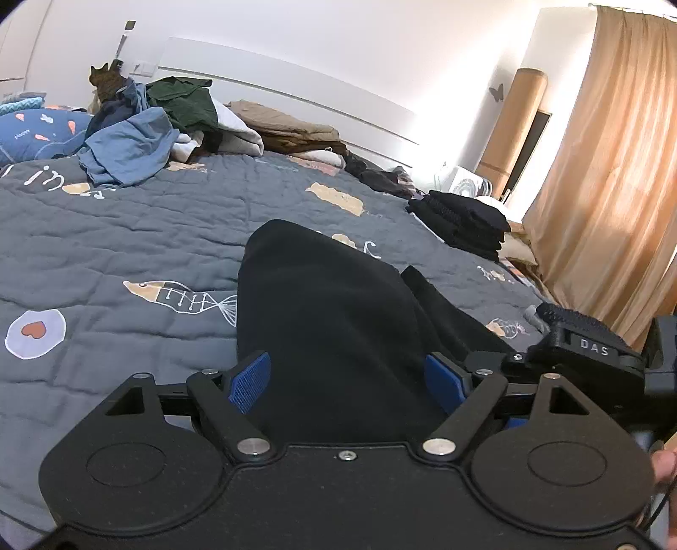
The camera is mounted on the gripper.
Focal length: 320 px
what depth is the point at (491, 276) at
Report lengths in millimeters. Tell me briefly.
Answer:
From where the picture was taken, the point at (491, 276) is about 853mm away.
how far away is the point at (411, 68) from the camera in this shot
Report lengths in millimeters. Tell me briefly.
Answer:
The distance from the camera to the point at (411, 68) is 1662mm.
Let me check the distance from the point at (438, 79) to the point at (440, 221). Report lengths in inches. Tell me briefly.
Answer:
Between the point at (438, 79) and the point at (440, 221), the distance is 53.9in.
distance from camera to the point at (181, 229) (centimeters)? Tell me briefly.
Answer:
The distance between the lens and the point at (181, 229) is 42.8cm.
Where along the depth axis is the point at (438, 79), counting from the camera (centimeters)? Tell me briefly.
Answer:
Relative to the camera, the point at (438, 79) sits at a depth of 175.1cm.
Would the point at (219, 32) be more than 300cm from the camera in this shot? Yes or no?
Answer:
No.
